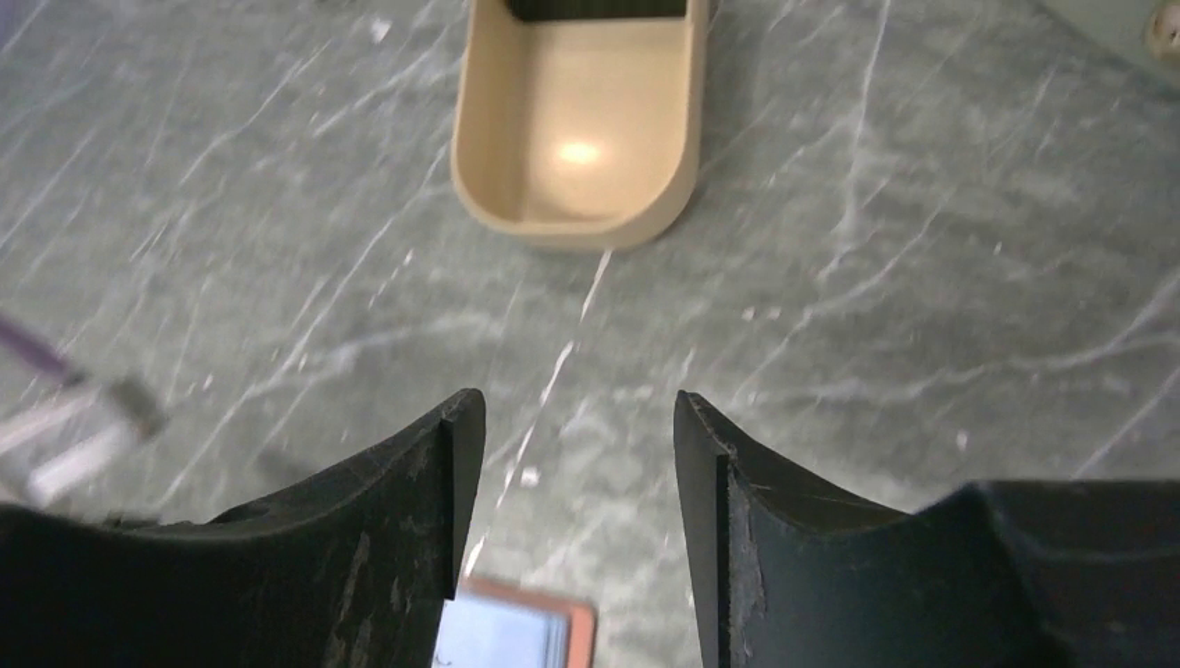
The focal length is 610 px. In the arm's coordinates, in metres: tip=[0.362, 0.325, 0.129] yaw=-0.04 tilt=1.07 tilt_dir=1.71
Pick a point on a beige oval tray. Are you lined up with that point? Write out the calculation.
Beige oval tray: at (575, 146)
Spot straight below the gripper: (670, 418)
Error right in the picture ≈ -0.042 m
Error up in the picture ≈ 0.128 m
Picture right, in the arm's axes = (cos(yaw), sin(yaw)) = (cos(-0.04), sin(-0.04)) = (0.999, -0.040)
Picture up, in the arm's axes = (-sin(yaw), cos(yaw)) = (0.040, 0.999)
Move = error right · picture right + error up · picture up = -0.042 · (0.999, -0.040) + 0.128 · (0.040, 0.999) = (-0.037, 0.130) m
New position = tip + move = (0.362, 0.325) + (-0.037, 0.130) = (0.325, 0.455) m
Distance to move = √((-0.037)² + 0.130²) = 0.135 m
Lined up (within 0.02 m)? 0.135 ≥ 0.02, so no
